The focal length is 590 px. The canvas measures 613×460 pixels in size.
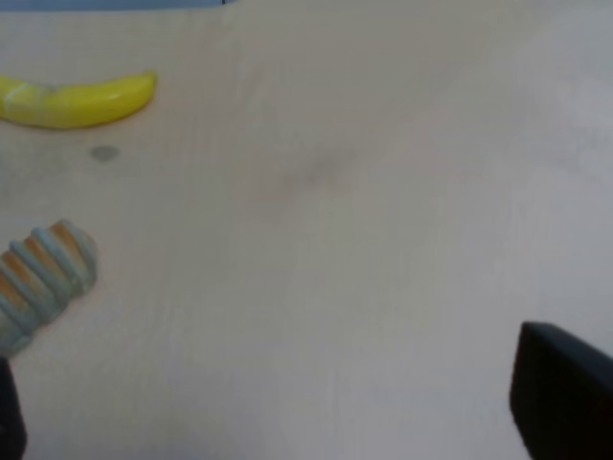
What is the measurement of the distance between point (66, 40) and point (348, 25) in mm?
284

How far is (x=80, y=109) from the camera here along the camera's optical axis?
0.507 m

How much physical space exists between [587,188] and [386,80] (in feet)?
0.667

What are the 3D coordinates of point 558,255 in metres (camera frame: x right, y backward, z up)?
(0.186, -0.446, -0.010)

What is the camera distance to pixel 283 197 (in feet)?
1.572

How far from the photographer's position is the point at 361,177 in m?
0.491

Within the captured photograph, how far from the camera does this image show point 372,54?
58.2 cm

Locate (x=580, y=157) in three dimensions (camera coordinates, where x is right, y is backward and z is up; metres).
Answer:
(0.228, -0.502, 0.072)

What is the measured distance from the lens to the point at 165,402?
0.383 metres

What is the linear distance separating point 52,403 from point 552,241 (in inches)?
14.70

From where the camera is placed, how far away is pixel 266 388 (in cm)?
38.8

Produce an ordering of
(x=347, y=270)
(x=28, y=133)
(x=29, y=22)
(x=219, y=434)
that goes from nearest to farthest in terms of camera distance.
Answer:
(x=219, y=434)
(x=347, y=270)
(x=28, y=133)
(x=29, y=22)

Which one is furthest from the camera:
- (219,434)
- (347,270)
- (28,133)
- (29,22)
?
(29,22)

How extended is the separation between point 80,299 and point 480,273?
0.958ft

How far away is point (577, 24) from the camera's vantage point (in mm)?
606

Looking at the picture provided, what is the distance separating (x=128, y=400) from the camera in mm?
384

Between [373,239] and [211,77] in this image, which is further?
[211,77]

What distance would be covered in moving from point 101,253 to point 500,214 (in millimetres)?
312

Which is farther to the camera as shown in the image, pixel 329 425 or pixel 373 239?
pixel 373 239

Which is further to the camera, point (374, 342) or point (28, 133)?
point (28, 133)

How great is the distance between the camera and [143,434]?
37.1cm

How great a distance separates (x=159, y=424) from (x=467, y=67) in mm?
422

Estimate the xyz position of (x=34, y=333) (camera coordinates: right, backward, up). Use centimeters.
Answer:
(-19.2, -41.0, -6.3)
